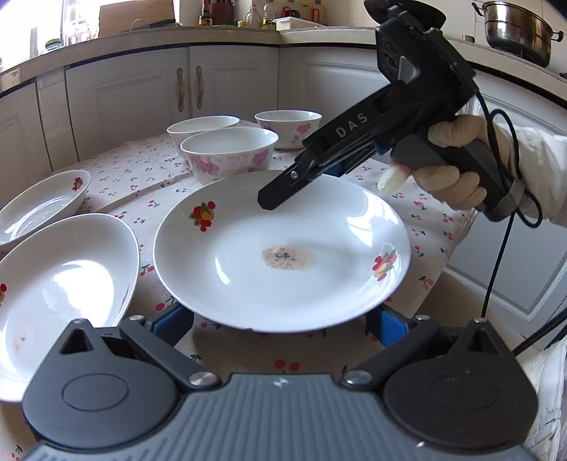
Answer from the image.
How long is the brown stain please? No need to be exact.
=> It's 4 cm long.
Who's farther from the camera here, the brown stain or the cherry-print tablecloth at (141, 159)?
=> The cherry-print tablecloth, by depth.
